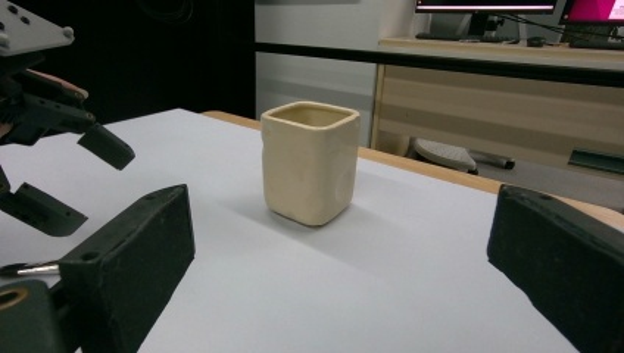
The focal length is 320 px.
30 inches — is the point at column 610, row 200 closer than that to the camera? Return a boolean. Answer: false
Distance between the cup near column 309, row 163 and the point at column 408, row 178 please Answer: 7.7 inches
Find the real distance, not the image one, between the point at column 109, row 41 and the point at column 610, row 200. Answer: 97.9 inches
I need the actual distance from the point at column 142, row 153 to the point at column 499, row 53, not the on-screen one. Answer: 49.4 inches
Tell which is farther away: the cup near column 309, row 163 or the point at column 220, row 27. Answer: the point at column 220, row 27
Is the point at column 499, row 53 or is the point at column 142, row 153 the farther one from the camera? Answer: the point at column 499, row 53
Which of the point at column 109, row 41 and the point at column 271, row 115 is at the front, depth-wise? Answer: the point at column 271, row 115
How far is the point at column 220, row 27 from the point at column 271, row 115? Answer: 53.0 inches
